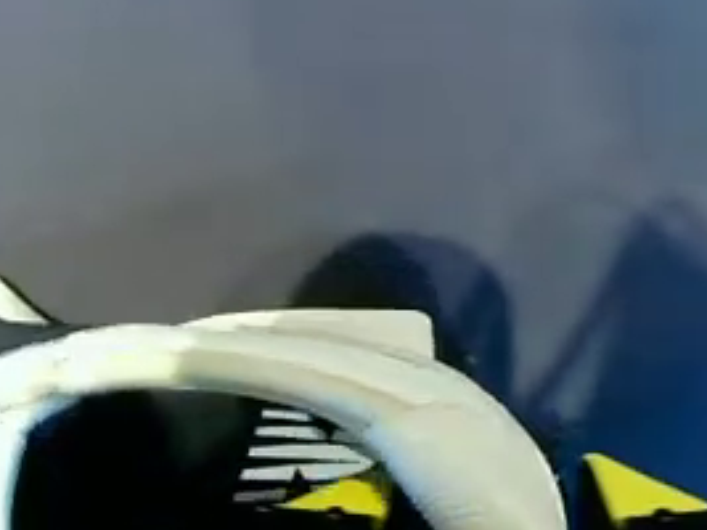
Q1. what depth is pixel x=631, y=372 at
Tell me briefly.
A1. 17.4 centimetres from the camera.

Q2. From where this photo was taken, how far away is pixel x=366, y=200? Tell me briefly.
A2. It's about 17.9 centimetres away.

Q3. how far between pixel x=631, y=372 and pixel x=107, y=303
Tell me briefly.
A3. Straight line: 18.1 centimetres.

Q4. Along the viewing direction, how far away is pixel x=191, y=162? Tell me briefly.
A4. The depth is 18.0 centimetres.

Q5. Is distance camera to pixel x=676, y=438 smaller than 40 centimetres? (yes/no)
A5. yes

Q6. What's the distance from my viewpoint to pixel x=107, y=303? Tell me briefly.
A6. Approximately 17.5 centimetres.

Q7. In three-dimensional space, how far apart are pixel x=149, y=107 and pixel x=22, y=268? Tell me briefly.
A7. Around 7.3 centimetres, point to point.

